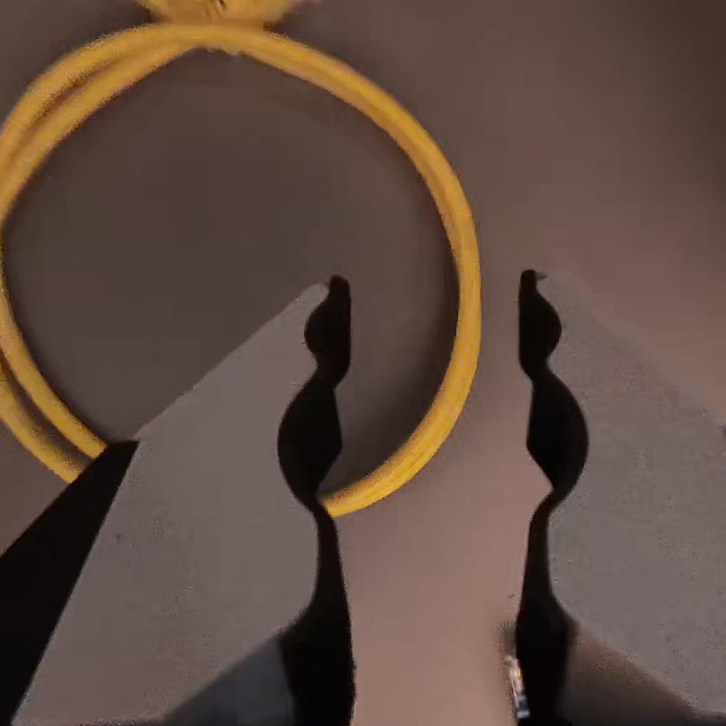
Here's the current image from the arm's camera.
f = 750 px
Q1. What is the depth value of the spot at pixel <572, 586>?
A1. 74 mm.

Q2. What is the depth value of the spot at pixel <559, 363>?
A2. 106 mm.

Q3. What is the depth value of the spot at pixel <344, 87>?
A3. 213 mm.

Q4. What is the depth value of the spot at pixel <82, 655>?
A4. 73 mm.

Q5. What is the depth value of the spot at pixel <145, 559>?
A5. 82 mm.

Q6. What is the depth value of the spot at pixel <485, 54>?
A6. 226 mm.

